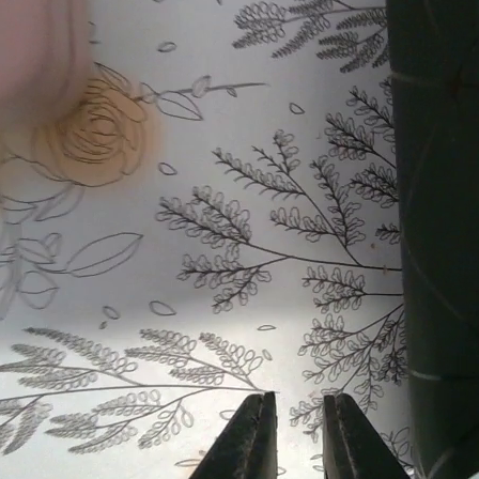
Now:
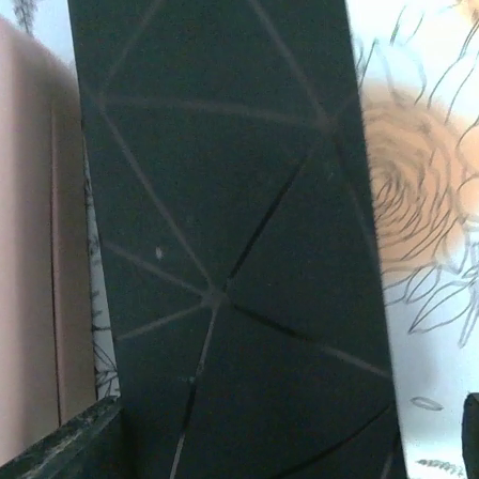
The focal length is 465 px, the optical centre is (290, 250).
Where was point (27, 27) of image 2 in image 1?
out of view
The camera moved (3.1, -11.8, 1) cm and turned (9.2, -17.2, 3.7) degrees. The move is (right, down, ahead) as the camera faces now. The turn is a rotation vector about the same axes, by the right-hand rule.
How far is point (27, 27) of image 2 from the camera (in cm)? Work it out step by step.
Match in image 1: out of view, so can't triangulate
Depth by eye ≈ 12.2 cm
